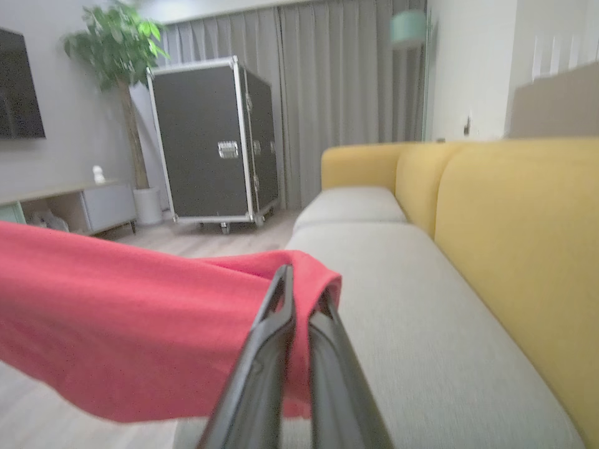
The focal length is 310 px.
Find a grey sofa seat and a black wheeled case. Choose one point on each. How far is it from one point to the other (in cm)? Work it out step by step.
Grey sofa seat: pixel (370, 204), depth ≈ 170.4 cm
Black wheeled case: pixel (212, 98), depth ≈ 223.8 cm
Difference in the image plane ≈ 133.5 cm
Depth difference = 223.8 − 170.4 = 53.4 cm
Distance = √(difference in the image plane² + depth difference²) = √(133.5² + 53.4²) = 143.8 cm
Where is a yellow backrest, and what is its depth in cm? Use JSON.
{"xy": [564, 212], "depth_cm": 47.3}
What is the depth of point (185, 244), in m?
2.401
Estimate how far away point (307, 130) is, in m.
3.243
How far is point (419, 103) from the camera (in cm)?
300.0
